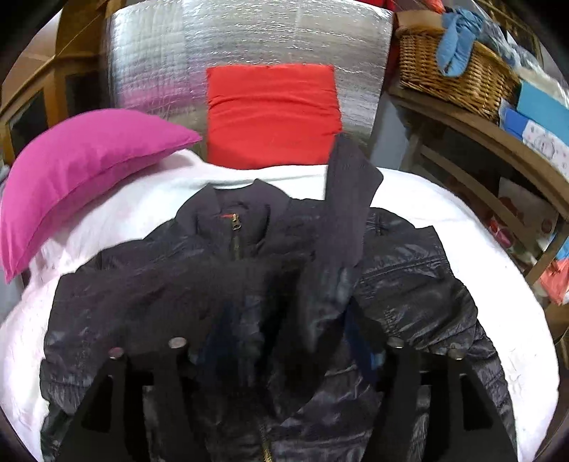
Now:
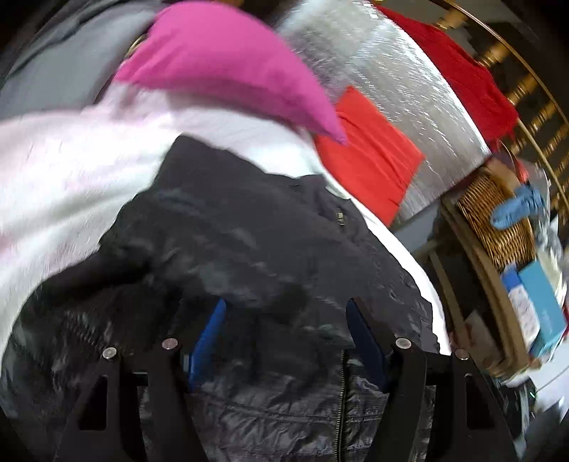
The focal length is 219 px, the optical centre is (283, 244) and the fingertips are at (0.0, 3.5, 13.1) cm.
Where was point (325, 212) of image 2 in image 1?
[207, 231]
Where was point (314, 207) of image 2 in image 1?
[190, 238]
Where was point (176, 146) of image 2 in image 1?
[57, 291]
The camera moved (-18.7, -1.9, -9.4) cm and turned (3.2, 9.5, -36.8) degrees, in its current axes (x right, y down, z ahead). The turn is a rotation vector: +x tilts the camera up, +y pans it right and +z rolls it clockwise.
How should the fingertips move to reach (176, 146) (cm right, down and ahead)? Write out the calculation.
Match in image 1: (57, 291)
Lens distortion: too large to triangulate
Depth ≈ 19.5 cm
Right of the camera ≈ -11.3 cm
Down from the camera ≈ -10.3 cm
Offset = (right, down, depth) - fingertips = (-11.3, -10.3, 19.5) - (0.0, 3.5, 13.1) = (-11.3, -13.8, 6.4) cm
Would the fingertips close on that exact spot? no
